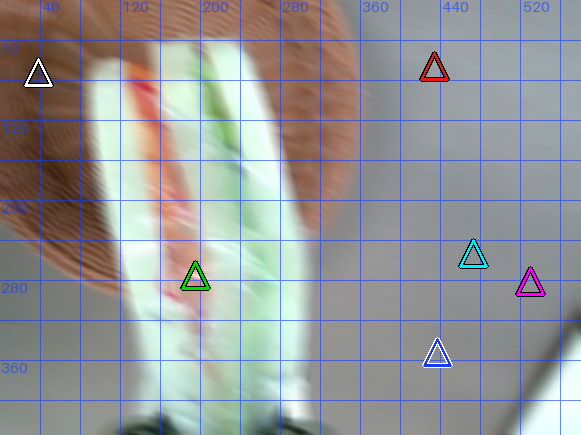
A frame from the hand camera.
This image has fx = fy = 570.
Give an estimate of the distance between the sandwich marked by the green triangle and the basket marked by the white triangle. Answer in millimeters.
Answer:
approx 371 mm
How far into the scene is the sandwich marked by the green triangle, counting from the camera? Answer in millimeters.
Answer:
I'd say 133 mm.
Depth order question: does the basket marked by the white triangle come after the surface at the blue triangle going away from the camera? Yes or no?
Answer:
No
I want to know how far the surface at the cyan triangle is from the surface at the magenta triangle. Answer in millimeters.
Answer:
Best guess: 55 mm.
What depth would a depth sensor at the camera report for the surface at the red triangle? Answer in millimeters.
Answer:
Close to 433 mm.
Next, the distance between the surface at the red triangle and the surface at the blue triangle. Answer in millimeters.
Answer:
About 248 mm, straight-line.
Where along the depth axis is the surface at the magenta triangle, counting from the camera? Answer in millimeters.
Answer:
Estimated at 482 mm.
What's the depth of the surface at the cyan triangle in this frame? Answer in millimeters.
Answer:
That's 477 mm.
